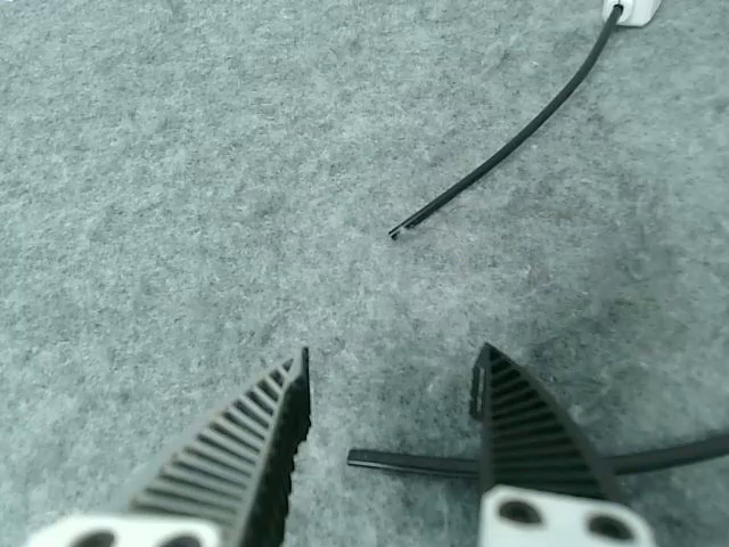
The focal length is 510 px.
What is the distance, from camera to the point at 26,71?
0.898 ft

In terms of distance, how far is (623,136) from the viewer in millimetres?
194

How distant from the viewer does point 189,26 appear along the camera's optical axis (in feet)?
0.866

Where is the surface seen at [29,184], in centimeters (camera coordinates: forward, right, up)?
(23.8, -15.4, 4.2)

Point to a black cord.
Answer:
[410, 462]

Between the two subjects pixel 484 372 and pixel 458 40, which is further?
pixel 458 40

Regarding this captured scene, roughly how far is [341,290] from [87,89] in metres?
0.178

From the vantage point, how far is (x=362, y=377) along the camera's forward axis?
0.567 feet

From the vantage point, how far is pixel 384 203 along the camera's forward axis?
0.654ft

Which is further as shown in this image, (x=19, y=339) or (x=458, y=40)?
(x=458, y=40)

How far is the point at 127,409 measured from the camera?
184 mm

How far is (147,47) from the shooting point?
0.263 meters

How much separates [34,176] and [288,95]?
12.4cm

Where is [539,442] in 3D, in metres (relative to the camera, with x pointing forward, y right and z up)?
(0.096, 0.033, -0.031)

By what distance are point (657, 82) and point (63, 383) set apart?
0.255 m

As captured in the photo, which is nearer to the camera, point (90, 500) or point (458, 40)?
point (90, 500)

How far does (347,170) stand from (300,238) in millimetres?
35

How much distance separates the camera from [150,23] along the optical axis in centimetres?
27.1
